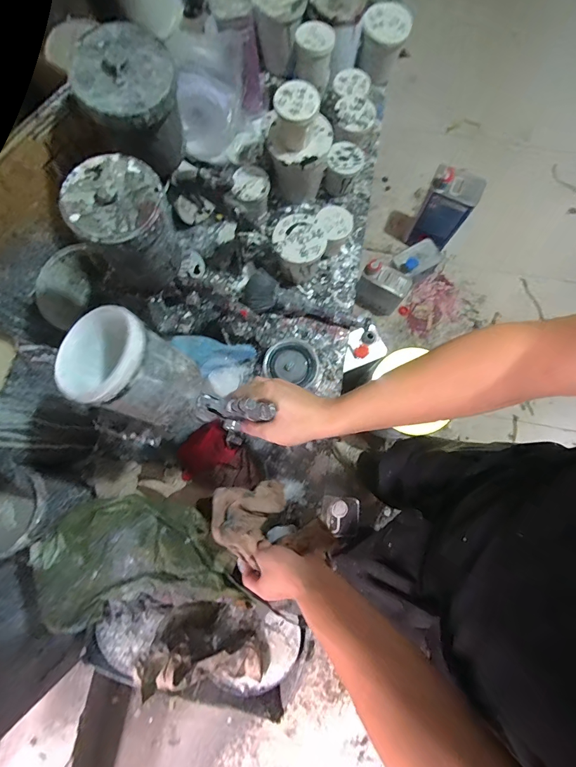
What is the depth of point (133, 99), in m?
0.372
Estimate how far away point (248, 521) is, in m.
0.530
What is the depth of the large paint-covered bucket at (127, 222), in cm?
40.7
